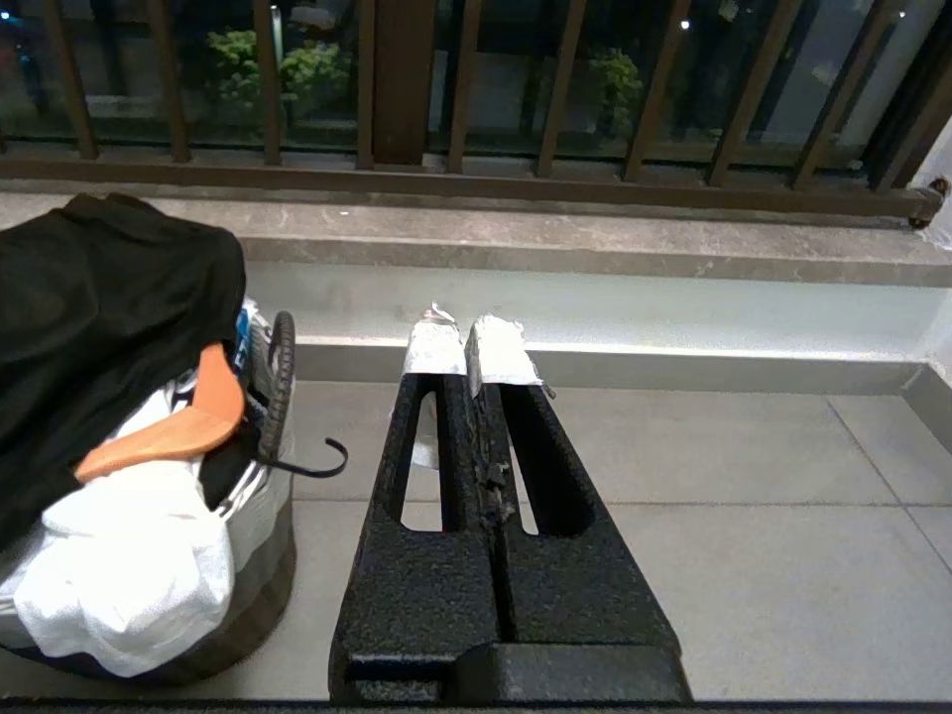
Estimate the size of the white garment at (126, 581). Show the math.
Real size ≈ 12.7 cm
Edge pixels: (85, 485), (162, 664)
Apparent size = √((162 − 85)² + (664 − 485)²) = 195 px
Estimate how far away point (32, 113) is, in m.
0.858
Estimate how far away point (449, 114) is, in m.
0.858
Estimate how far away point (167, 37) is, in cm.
78.2
